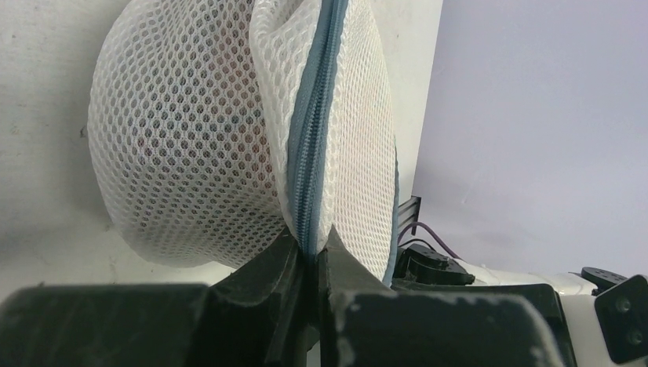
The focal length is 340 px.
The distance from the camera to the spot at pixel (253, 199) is 13.0 centimeters.
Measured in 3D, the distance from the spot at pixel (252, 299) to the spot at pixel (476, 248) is 76.3 centimeters.
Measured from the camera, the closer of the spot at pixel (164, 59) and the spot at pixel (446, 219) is the spot at pixel (164, 59).
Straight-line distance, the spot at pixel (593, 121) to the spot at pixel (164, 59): 72.1 centimeters.
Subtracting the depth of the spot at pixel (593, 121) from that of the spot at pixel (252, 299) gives -53.4 centimeters.
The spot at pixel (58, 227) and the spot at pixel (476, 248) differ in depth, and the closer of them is the spot at pixel (58, 227).
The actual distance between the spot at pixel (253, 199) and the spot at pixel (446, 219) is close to 70.0 centimeters.
